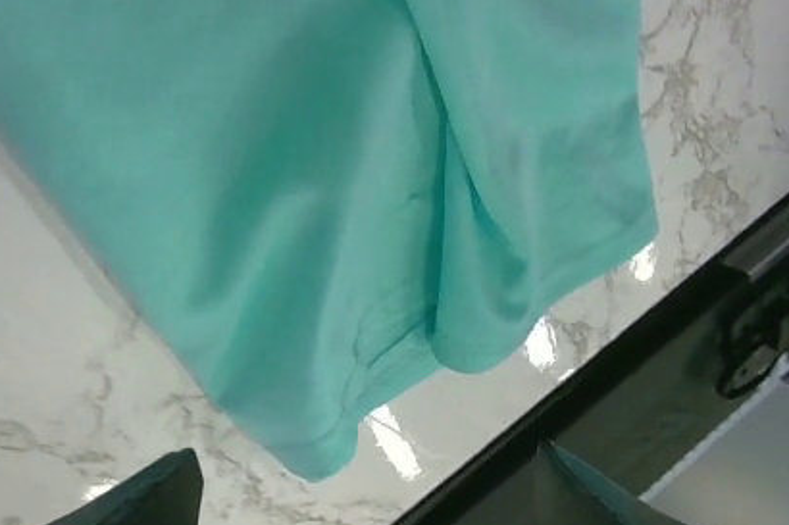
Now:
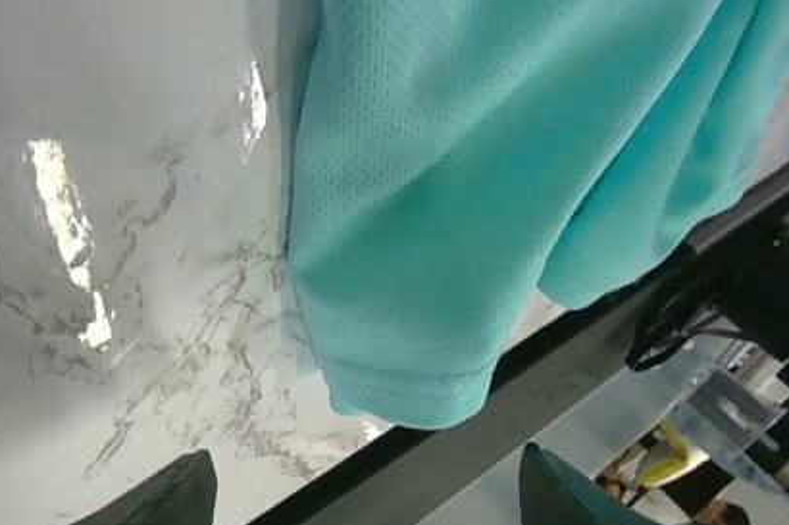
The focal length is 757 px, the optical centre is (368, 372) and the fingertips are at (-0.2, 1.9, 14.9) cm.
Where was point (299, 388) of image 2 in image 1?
[288, 470]
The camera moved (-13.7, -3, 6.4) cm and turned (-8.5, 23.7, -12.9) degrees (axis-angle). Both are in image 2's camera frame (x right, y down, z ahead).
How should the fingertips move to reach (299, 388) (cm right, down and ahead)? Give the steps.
Match in image 1: (288, 470)
Lens distortion: small
With the camera's turn undone = (288, 470) rotated by (8.5, -23.7, 12.9) degrees = (-71, 300)
Disparity in x = -71 − 299 = -370 px
Pixels from centre = -71 − 368 = -439 px
Depth = (focal length × move right − pixels from centre × move ahead) ÷ disparity = (757 × (-13.7) − (-439) × 6.4) ÷ (-370) = (-10370.9 − (-2809.6)) ÷ (-370) = -7561.3 ÷ (-370) = 20.4 cm
Right of the camera = (x − centre x) × depth ÷ focal length = (299 − 368) × 20.4 ÷ 757 = -1.9 cm
Down from the camera = (y − centre y) × depth ÷ focal length = (388 − 372) × 20.4 ÷ 757 = 0.4 cm
From the fingertips = (right, down, depth) − fingertips = (-1.9, 0.4, 20.4) − (-0.2, 1.9, 14.9) = (-1.7, -1.5, 5.5) cm
Between the fingers? no
